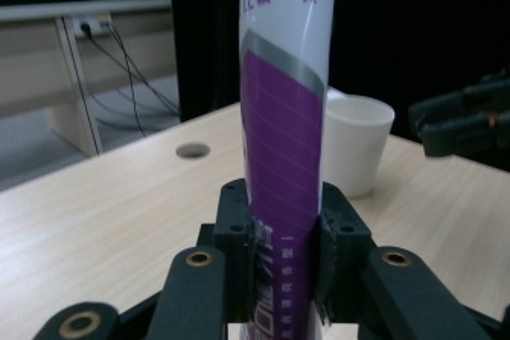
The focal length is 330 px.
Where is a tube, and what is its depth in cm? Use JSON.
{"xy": [285, 26], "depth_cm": 7.1}
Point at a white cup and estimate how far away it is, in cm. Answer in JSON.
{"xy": [360, 141], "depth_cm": 33.7}
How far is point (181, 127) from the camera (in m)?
0.540
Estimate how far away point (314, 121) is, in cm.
7.7
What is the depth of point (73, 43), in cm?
136.3
